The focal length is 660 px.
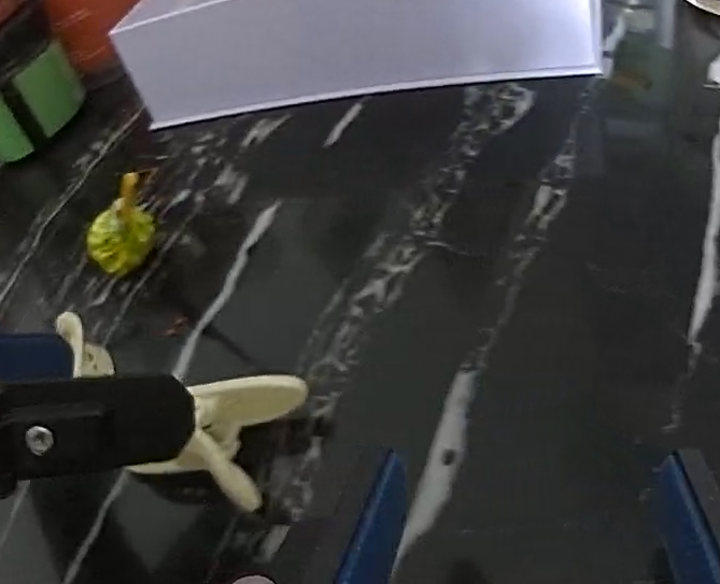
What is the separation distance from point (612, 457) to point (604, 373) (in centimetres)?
2.4

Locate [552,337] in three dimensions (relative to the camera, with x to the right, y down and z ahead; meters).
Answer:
(0.051, 0.012, 0.172)

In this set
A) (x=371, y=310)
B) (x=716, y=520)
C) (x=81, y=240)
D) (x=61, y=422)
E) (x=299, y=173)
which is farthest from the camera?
(x=81, y=240)

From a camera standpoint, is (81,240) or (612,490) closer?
(612,490)

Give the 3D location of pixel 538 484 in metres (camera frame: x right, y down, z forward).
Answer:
(0.041, 0.046, 0.147)

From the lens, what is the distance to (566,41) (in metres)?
0.24

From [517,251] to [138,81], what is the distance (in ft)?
0.71

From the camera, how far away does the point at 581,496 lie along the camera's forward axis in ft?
0.46

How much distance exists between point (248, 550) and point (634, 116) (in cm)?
19.2

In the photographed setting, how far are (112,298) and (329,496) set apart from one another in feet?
0.43

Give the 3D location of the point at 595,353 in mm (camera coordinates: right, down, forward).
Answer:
(61, 16, 164)

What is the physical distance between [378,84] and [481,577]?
0.21m

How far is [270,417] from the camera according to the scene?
0.590ft

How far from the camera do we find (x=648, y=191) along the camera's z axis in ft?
0.64

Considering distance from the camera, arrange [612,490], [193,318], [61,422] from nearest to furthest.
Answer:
[61,422]
[612,490]
[193,318]

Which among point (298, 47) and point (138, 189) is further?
point (138, 189)

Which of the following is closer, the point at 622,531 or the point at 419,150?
the point at 622,531

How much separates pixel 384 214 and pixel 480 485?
0.10 meters

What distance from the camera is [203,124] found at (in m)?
0.31

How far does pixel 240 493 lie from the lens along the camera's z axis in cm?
15.9

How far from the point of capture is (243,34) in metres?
0.27

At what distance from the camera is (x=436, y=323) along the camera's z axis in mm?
189

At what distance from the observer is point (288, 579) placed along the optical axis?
86 mm
